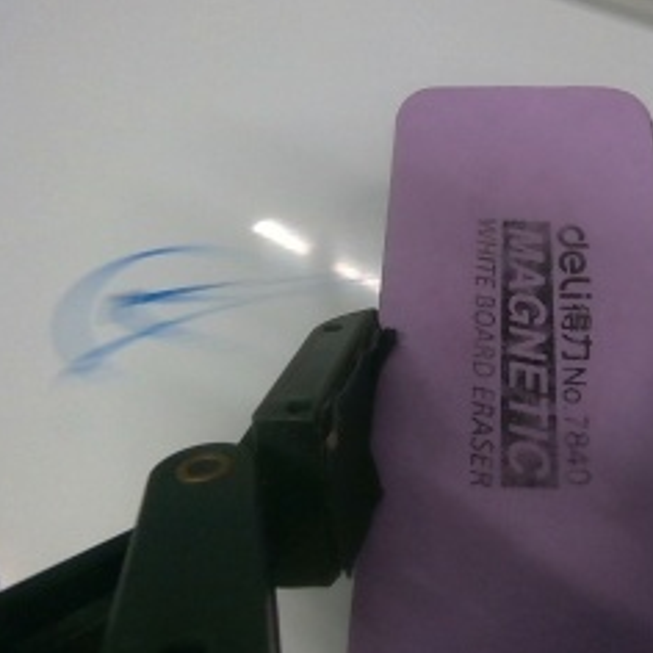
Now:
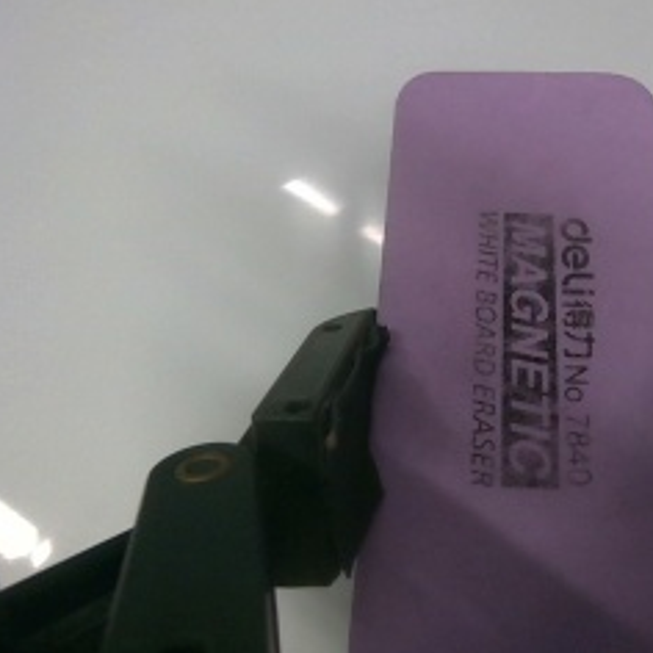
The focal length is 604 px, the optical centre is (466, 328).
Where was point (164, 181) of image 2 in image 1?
out of view
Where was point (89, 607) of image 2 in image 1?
on the gripper
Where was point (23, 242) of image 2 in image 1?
out of view
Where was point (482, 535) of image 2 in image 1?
moved
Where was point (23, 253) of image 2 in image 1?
out of view
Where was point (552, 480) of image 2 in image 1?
moved
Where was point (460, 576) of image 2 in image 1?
moved
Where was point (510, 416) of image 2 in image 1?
moved
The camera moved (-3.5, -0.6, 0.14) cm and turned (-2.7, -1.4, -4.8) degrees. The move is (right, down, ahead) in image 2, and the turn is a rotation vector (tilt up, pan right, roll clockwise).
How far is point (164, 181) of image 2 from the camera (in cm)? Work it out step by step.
Same point in image 1: out of view, so can't triangulate
Estimated depth ≈ 14.1 cm
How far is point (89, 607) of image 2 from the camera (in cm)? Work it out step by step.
Same point in image 1: it moves with the camera, so can't triangulate
Estimated depth ≈ 5.8 cm
